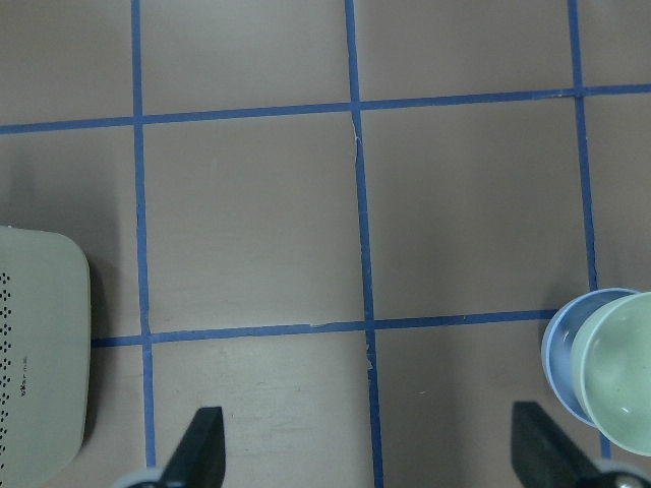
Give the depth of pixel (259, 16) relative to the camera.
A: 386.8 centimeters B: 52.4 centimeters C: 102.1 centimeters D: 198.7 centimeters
B
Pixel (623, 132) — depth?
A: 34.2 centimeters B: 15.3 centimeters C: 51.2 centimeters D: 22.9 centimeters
C
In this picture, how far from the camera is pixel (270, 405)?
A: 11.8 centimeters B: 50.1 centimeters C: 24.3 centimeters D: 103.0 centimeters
B
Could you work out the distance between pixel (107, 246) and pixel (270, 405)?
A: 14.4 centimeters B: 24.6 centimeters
B
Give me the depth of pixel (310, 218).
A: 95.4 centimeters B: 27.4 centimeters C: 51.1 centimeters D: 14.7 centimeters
C
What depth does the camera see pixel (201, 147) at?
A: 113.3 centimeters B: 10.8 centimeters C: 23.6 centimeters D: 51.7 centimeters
D
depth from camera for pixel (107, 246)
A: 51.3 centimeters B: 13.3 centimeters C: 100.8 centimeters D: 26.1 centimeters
A
